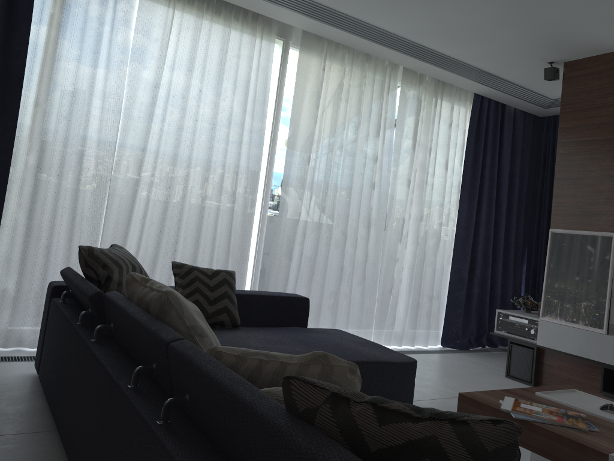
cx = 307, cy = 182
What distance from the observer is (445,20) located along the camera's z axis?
3.77 meters

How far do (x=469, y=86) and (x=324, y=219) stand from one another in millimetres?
2047

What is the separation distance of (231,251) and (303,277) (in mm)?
670

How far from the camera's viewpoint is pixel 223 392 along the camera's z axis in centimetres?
109

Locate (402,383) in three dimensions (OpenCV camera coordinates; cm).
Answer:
(53, 112, 296)

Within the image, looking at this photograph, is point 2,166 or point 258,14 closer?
point 2,166

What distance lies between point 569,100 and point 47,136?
3.82m

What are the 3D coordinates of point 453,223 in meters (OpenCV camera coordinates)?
(1.46, 0.40, 5.27)

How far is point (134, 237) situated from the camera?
12.0 feet

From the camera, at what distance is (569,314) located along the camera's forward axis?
3866mm

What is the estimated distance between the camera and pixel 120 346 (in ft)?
6.29

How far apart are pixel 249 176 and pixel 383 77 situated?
157cm

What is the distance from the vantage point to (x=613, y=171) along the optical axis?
380cm

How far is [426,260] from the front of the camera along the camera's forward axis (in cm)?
511

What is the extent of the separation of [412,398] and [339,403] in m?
2.33

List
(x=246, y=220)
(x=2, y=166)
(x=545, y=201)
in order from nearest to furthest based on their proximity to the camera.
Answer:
(x=2, y=166), (x=246, y=220), (x=545, y=201)

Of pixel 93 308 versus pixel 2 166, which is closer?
pixel 93 308

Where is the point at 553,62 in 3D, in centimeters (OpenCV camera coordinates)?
(199, -98, 429)

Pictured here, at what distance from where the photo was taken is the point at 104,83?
353 centimetres

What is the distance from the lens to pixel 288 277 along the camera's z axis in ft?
13.8

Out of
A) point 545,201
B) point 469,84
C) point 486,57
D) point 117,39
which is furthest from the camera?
point 545,201

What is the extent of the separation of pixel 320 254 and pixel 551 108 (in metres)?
3.05

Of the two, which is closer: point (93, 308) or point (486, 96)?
point (93, 308)
